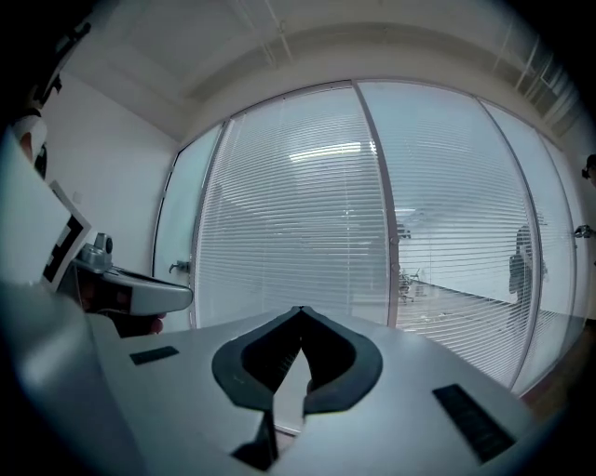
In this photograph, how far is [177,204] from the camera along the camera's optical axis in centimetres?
98.6

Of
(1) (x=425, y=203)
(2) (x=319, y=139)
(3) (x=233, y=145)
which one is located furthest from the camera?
(3) (x=233, y=145)

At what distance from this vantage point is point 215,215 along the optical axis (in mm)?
772

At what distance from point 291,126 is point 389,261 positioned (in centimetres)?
86.8

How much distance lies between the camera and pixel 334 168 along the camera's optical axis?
57.4cm

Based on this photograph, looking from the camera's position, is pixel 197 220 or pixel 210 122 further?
pixel 210 122

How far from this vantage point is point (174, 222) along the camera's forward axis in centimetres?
95.2

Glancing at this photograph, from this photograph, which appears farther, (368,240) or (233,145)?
(233,145)

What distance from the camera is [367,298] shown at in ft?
1.474

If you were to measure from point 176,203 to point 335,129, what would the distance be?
1.356m

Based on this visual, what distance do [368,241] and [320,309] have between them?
31.0 centimetres

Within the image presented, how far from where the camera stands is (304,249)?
1.836 feet

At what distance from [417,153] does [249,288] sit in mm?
981

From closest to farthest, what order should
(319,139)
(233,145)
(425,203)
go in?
(425,203) < (319,139) < (233,145)

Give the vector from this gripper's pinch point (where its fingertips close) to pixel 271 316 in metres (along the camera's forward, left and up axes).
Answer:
(0.442, 0.111, -0.290)

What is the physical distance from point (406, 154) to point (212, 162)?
1.207 meters

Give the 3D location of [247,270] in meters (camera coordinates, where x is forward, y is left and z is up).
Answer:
(0.630, 0.244, -0.158)

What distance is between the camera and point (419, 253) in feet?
1.357

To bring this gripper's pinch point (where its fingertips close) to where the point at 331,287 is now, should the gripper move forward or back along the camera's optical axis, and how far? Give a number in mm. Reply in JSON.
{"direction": "forward", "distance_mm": 392}

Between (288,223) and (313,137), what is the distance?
481 mm

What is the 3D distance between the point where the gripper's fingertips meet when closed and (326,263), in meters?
0.433

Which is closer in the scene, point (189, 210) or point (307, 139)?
point (307, 139)

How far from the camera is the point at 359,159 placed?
54.3cm

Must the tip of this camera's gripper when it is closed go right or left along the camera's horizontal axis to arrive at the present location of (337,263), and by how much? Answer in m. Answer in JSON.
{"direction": "right", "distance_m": 0.151}

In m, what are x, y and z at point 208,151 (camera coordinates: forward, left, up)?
(0.958, 0.767, 0.725)

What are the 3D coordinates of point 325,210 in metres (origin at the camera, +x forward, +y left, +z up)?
(0.558, -0.107, 0.106)

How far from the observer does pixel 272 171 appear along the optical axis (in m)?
0.683
